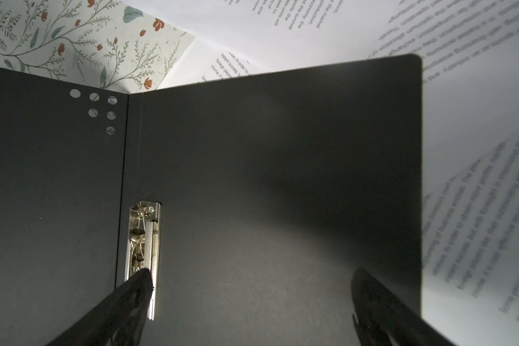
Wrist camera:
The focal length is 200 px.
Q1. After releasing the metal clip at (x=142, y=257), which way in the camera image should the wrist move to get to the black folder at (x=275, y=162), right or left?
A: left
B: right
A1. B

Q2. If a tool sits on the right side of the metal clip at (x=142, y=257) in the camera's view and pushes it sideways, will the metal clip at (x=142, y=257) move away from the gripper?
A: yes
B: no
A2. A

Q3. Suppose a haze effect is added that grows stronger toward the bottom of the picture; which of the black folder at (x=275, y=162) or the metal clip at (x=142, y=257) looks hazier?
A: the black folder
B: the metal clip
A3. B

